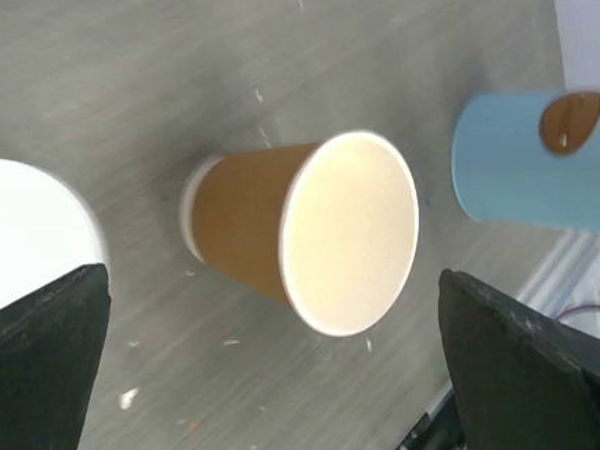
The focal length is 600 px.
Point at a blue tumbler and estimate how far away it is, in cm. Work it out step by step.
Pixel: (564, 155)
Endpoints: (567, 227), (577, 93)
Apparent size = √((577 − 567)² + (227 − 93)²) = 134 px
Physical size ≈ 9.3 cm
Depth = focal length × physical size ÷ apparent size = 600 × 9.3 ÷ 134 = 41.6 cm
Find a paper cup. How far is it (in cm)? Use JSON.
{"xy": [300, 213], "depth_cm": 23.3}
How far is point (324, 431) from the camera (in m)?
0.397
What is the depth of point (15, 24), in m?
0.241
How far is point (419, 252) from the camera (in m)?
0.451
